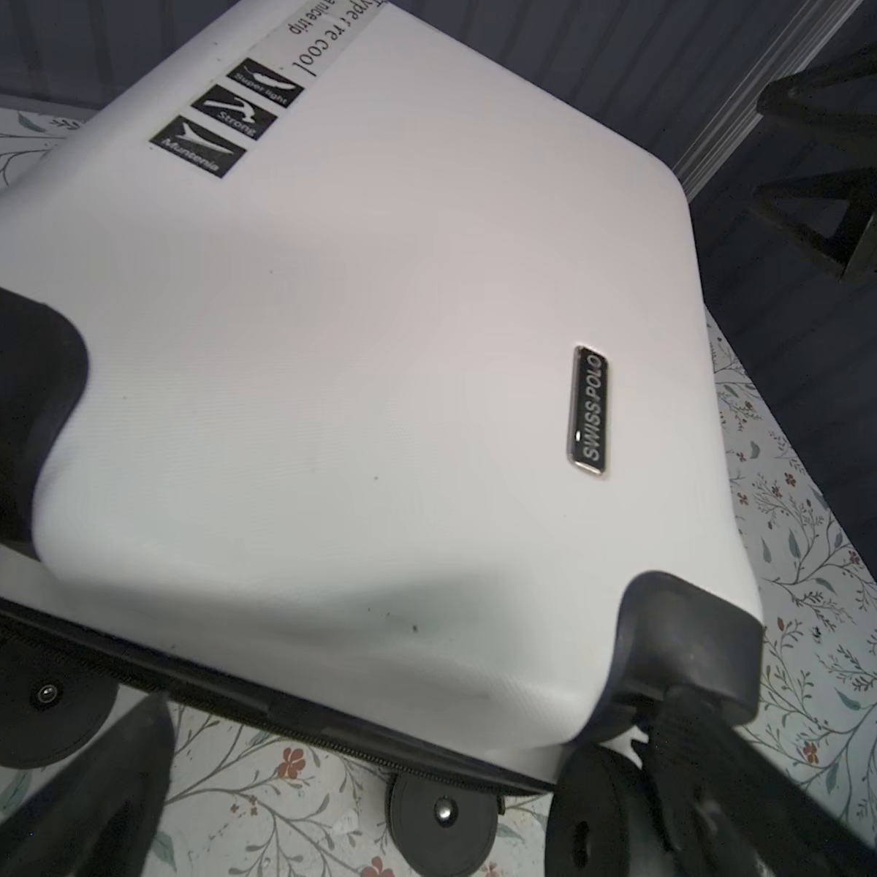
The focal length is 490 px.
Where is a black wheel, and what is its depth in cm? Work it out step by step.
Location: (441, 820)
Edges: (387, 819), (493, 844)
Apparent size = sqrt((493 - 387)^2 + (844 - 819)^2) = 109 px
Actual size ≈ 5.7 cm
Distance from the camera = focal length * actual size / apparent size = 490 * 5.7 / 109 = 25.6 cm
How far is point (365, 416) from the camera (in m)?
0.152
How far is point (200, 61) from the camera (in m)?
0.206
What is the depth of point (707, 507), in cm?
18.5
